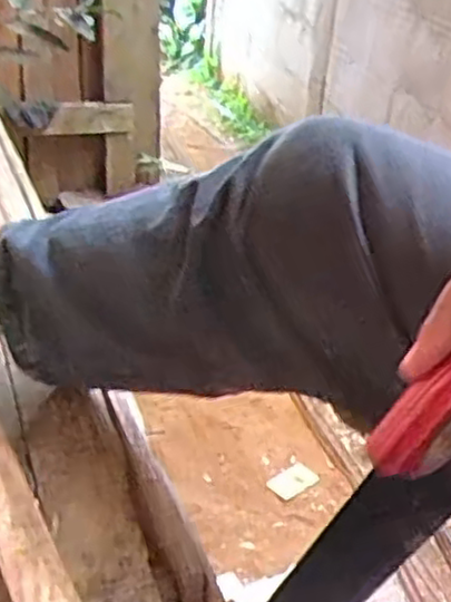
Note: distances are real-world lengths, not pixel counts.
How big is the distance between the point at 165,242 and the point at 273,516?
1.009 metres

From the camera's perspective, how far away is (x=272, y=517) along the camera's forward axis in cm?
148.3

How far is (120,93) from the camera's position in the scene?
256.3 centimetres

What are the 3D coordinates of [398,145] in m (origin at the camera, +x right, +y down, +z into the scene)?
(0.109, -0.098, 0.512)

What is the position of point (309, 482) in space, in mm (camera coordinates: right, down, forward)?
(164, 355, 1556)

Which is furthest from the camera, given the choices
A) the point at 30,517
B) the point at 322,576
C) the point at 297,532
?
the point at 297,532

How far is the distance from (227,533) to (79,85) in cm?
144.5

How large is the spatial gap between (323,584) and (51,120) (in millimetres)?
1801

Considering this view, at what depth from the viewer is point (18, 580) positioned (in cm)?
55.0

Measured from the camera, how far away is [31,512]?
23.81 inches

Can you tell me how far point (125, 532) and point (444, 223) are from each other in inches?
13.67

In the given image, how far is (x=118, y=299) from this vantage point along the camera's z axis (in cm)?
62.7

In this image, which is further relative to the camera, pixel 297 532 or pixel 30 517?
pixel 297 532

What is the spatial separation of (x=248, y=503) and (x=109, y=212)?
95.4 cm

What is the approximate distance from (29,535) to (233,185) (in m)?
0.295

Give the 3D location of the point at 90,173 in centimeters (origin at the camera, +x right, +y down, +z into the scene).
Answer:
(-47.6, -44.9, 285.5)

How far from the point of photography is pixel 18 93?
2.411 meters

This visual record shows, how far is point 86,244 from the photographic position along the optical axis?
675mm

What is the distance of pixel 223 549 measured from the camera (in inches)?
56.21

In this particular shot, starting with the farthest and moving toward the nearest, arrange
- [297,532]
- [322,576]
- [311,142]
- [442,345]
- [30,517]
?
1. [297,532]
2. [322,576]
3. [30,517]
4. [311,142]
5. [442,345]

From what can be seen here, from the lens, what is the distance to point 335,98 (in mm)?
2744

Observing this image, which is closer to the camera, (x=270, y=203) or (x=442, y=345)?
(x=442, y=345)

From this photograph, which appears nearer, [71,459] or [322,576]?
[71,459]
